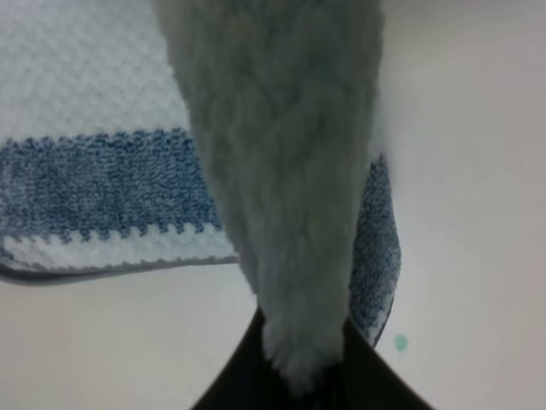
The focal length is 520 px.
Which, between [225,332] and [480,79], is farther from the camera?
[225,332]

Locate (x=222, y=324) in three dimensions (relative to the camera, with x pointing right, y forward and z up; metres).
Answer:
(-0.025, 0.257, -0.060)

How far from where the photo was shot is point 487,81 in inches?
8.10

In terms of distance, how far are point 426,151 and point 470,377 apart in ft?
0.382

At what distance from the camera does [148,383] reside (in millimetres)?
275

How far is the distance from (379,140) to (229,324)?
0.377 feet

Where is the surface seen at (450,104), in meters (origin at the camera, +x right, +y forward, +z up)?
(0.071, 0.210, 0.040)

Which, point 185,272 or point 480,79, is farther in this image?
point 185,272

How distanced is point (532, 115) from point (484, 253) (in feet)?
0.203

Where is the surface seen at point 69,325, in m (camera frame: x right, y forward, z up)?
(-0.103, 0.266, -0.062)

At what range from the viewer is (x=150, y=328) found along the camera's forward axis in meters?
0.262

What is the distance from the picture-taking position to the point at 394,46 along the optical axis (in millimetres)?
204

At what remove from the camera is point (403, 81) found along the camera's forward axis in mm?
209

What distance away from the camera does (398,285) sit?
0.240m

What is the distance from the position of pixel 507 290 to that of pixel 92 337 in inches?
7.96

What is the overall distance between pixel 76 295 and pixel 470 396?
201mm

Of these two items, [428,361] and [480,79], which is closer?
[480,79]

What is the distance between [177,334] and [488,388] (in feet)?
0.508

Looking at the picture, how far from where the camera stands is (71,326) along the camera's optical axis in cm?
26.6

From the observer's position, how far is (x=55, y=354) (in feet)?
0.898

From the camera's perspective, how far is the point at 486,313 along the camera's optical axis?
24.1cm
